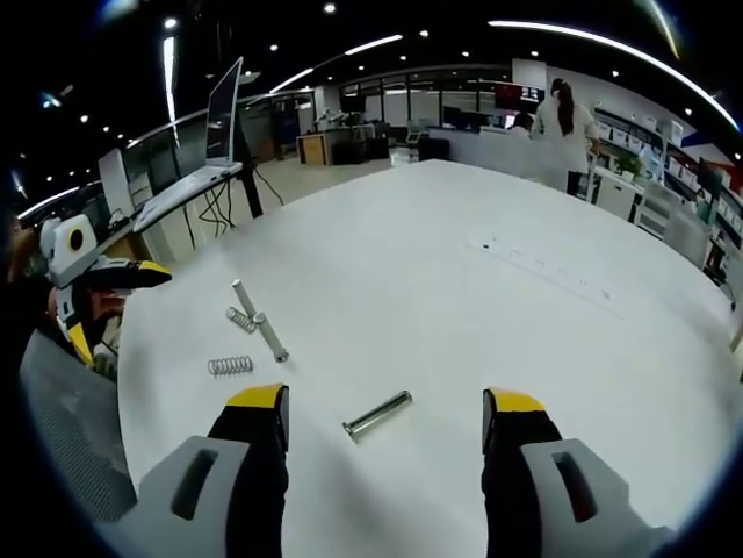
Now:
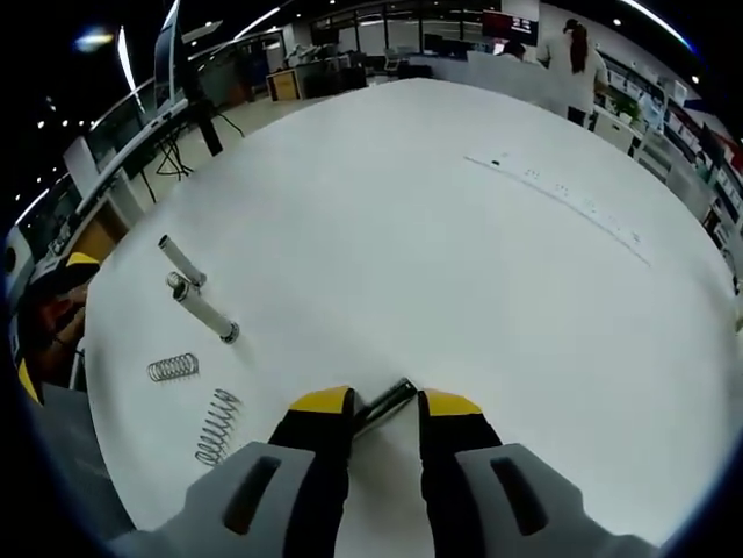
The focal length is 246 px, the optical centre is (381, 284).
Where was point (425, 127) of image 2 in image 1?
[436, 214]
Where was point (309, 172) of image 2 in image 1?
[343, 248]
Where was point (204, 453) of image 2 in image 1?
hidden
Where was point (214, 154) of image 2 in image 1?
[255, 215]
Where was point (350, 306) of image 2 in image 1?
[371, 346]
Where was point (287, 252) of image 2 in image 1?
[327, 307]
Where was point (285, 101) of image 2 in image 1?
[312, 165]
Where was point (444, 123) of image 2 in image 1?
[451, 210]
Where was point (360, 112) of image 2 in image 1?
[384, 195]
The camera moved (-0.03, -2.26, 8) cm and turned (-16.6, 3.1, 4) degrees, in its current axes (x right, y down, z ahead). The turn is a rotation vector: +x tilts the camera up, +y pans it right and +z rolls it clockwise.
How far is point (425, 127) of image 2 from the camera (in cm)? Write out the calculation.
Match in image 1: (436, 214)
Lens distortion: too large to triangulate
Estimated depth ≈ 33.3 cm
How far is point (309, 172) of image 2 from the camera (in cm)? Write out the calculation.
Match in image 1: (343, 248)
Lens distortion: too large to triangulate
Estimated depth ≈ 26.5 cm
